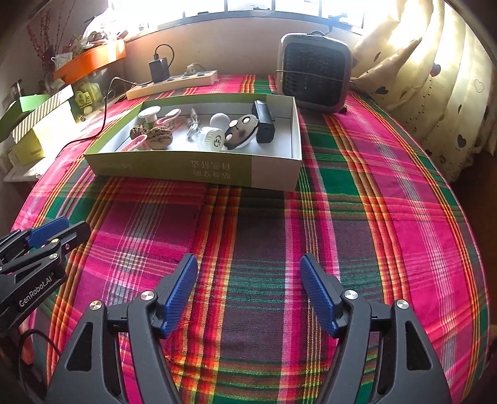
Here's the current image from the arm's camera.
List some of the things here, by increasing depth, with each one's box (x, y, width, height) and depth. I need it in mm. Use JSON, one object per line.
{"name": "white plastic cap", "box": [198, 127, 27, 25], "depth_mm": 176}
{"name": "brown spotted oval object", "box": [147, 126, 26, 24], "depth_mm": 189}
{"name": "black rectangular object", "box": [252, 100, 23, 44], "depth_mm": 195}
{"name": "brown spotted oval object", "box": [130, 125, 17, 15], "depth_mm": 202}
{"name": "white ball", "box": [210, 113, 20, 20], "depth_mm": 208}
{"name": "white plastic cap", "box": [138, 106, 23, 17], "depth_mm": 212}
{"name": "gray electric heater", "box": [276, 33, 76, 80], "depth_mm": 218}
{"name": "black power adapter", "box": [149, 44, 26, 39], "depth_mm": 357}
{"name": "power strip", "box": [126, 71, 92, 29], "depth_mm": 373}

